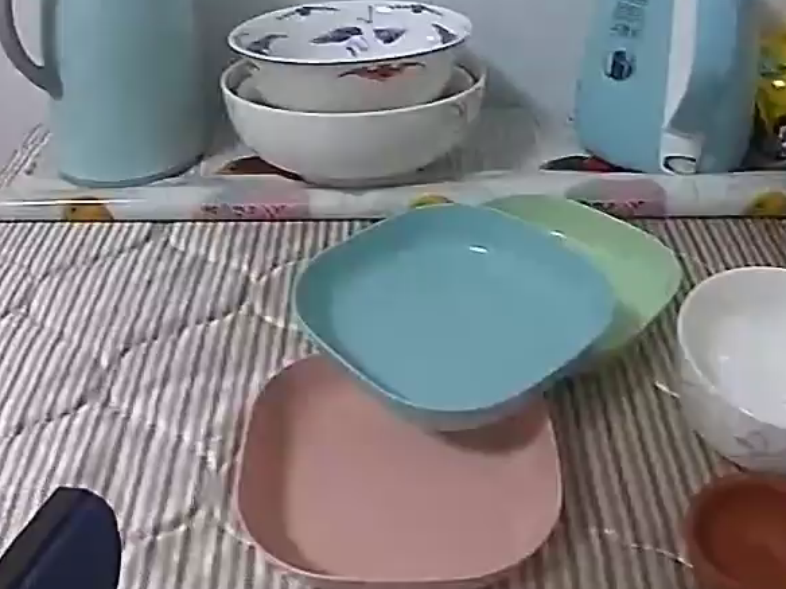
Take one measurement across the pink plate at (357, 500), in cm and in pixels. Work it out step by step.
Physical size ≈ 14.4 cm
Opposite edges: (241, 457), (557, 518)
Size in pixels = √((557 - 241)² + (518 - 457)²) = 322 px
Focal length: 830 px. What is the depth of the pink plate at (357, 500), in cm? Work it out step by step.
Depth = focal length · physical size / size in pixels = 830 · 14.4 / 322 = 37.1 cm
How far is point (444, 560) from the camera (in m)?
0.340
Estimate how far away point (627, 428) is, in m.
0.418
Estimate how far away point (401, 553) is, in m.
0.343
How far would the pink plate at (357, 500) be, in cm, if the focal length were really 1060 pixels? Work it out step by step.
Depth = focal length · physical size / size in pixels = 1060 · 14.4 / 322 = 47.4 cm
